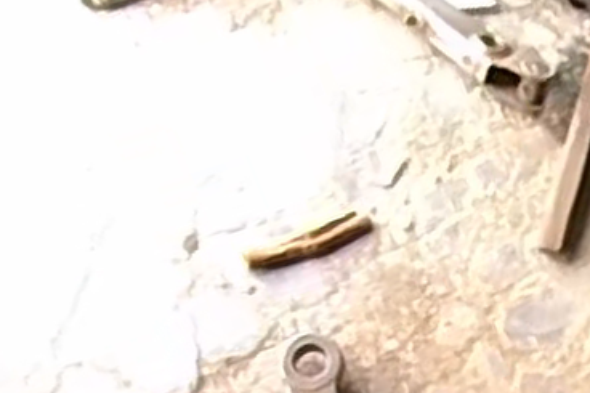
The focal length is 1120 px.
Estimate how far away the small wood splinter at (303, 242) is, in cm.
91.2
